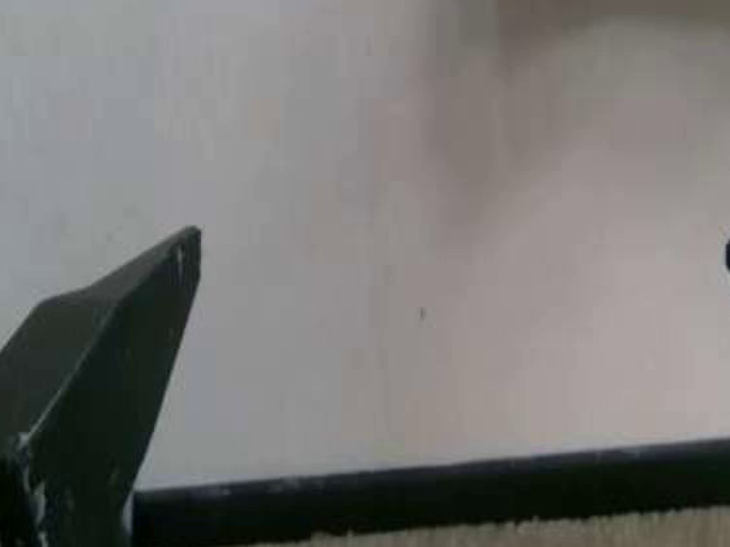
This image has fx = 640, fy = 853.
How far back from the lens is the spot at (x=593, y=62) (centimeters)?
40.0 cm from the camera.
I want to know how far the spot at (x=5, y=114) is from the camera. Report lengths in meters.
0.439 m.
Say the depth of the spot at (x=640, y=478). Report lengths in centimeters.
About 52.3 cm from the camera.
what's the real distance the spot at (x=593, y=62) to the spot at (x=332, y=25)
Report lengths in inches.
That's roughly 6.7 in.
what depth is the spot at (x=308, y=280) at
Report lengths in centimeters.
I'd say 47.6 cm.
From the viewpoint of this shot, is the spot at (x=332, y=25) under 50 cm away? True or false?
true
